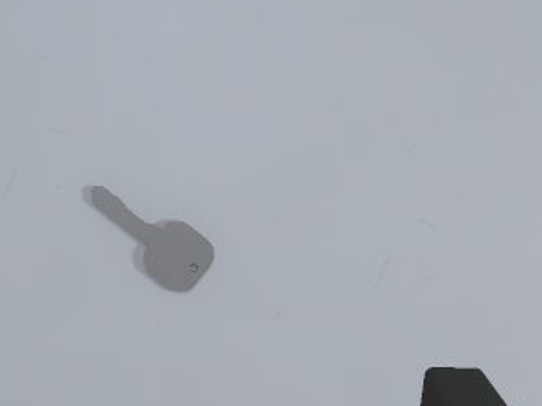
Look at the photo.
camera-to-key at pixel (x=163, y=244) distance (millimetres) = 271
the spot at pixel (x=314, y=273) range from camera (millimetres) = 285
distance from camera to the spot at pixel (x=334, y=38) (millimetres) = 290
